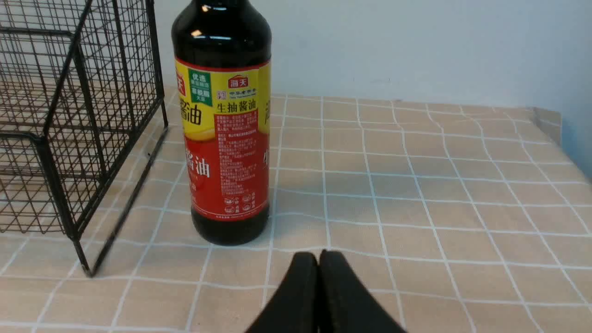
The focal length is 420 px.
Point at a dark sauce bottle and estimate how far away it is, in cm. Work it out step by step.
Position in the image: (224, 125)
Opposite edges: (182, 123), (269, 123)
Size in the image = 269 − 182 = 87 px
Real size ≈ 6.3 cm
Depth = focal length × real size ÷ size in the image = 420 × 6.3 ÷ 87 = 30.4 cm
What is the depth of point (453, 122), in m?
0.590
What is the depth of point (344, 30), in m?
0.575
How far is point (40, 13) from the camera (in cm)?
56.0
